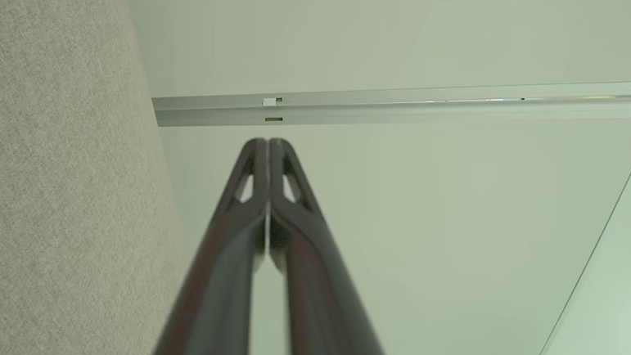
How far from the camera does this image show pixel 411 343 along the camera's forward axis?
1282 millimetres

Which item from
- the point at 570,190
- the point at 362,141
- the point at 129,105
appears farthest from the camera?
the point at 570,190

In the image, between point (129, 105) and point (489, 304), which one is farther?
point (489, 304)

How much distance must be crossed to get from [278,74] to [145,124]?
379 millimetres

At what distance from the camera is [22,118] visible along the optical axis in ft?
0.613

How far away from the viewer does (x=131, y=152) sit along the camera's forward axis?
0.335 meters

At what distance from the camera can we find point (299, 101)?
2.481ft

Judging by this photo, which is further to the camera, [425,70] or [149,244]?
[425,70]

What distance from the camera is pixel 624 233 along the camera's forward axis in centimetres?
104.7

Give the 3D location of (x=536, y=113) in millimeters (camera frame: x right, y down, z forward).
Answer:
(410, -123, 811)

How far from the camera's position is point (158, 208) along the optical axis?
16.37 inches

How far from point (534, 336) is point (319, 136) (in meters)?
0.934

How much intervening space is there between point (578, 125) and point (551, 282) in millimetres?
479

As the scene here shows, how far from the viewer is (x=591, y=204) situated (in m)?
0.981

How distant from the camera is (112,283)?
0.984 ft

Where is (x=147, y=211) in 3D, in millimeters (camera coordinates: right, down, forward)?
(-163, 34, 380)

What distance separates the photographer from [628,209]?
1003 millimetres

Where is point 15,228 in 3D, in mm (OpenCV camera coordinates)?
(-152, 28, 186)

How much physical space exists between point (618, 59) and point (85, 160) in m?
0.855

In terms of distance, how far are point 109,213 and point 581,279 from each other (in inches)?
47.48

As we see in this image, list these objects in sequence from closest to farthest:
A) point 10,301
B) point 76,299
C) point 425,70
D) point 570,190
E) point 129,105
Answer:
point 10,301 < point 76,299 < point 129,105 < point 425,70 < point 570,190

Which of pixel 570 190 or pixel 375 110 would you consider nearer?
pixel 375 110

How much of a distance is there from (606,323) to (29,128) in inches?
57.50
